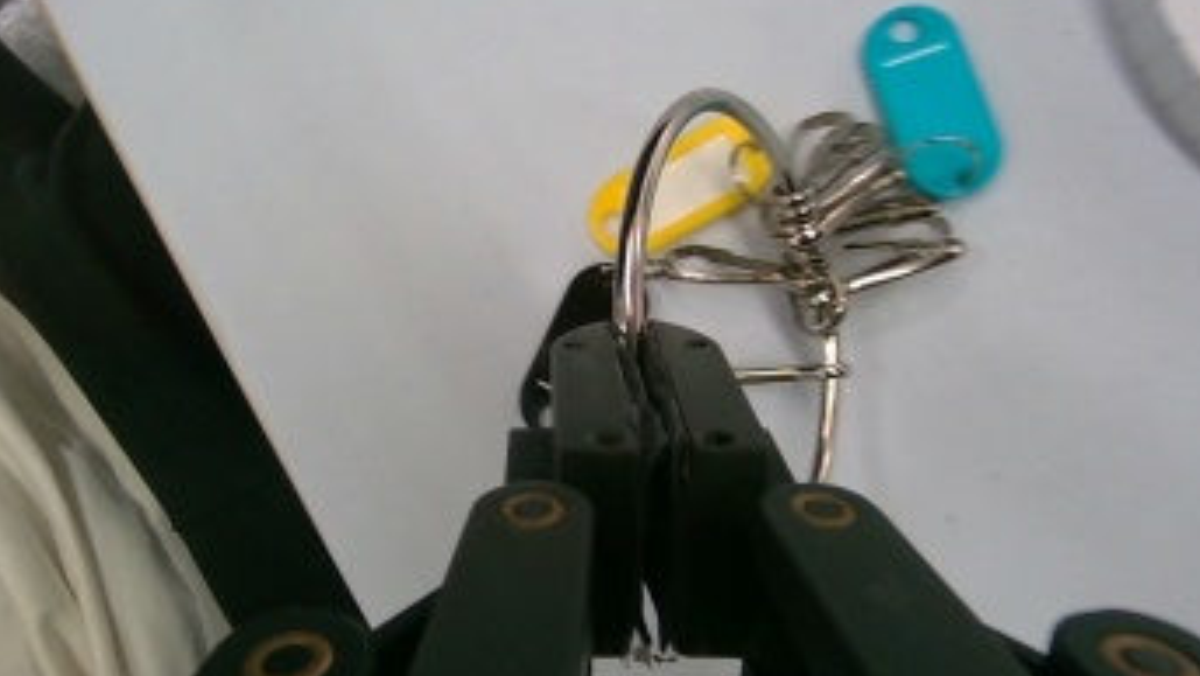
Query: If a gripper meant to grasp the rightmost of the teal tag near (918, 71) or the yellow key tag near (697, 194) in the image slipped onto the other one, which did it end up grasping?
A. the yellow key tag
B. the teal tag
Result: A
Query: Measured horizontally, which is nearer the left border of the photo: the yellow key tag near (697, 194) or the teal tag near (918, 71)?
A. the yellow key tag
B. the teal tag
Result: A
